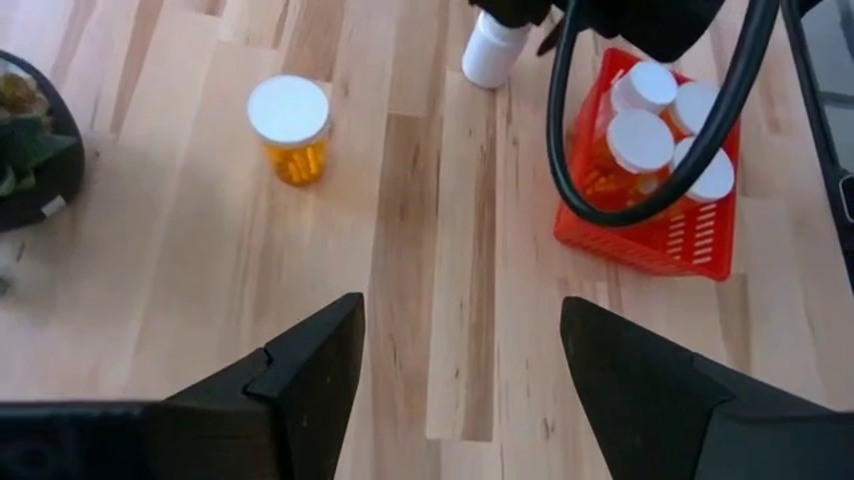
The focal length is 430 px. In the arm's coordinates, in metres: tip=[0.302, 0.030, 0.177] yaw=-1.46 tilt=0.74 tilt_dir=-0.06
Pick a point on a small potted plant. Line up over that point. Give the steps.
Small potted plant: at (40, 134)
Where the gripper would land: (404, 377)
Error right in the image ≈ -0.183 m
Error up in the image ≈ 0.102 m
Image right, in the arm's axes = (cos(yaw), sin(yaw)) = (cos(-1.46), sin(-1.46)) = (0.111, -0.994)
Image up, in the arm's axes = (-sin(yaw), cos(yaw)) = (0.994, 0.111)
Move = error right * image right + error up * image up = -0.183 * (0.111, -0.994) + 0.102 * (0.994, 0.111) = (0.081, 0.193) m
New position = tip + move = (0.302, 0.030) + (0.081, 0.193) = (0.383, 0.223) m
Distance to move = sqrt(0.081^2 + 0.193^2) = 0.209 m
Lined up to begin with (within 0.02 m)? 0.209 >= 0.02, so no
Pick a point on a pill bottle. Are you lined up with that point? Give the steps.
Pill bottle: at (288, 102)
Where the gripper would land: (404, 377)
Error right in the image ≈ -0.077 m
Error up in the image ≈ 0.144 m
Image right, in the arm's axes = (cos(yaw), sin(yaw)) = (cos(-1.46), sin(-1.46)) = (0.111, -0.994)
Image up, in the arm's axes = (-sin(yaw), cos(yaw)) = (0.994, 0.111)
Move = error right * image right + error up * image up = -0.077 * (0.111, -0.994) + 0.144 * (0.994, 0.111) = (0.135, 0.093) m
New position = tip + move = (0.302, 0.030) + (0.135, 0.093) = (0.437, 0.123) m
Distance to move = sqrt(0.135^2 + 0.093^2) = 0.164 m
Lined up (within 0.02 m)? 0.164 >= 0.02, so no
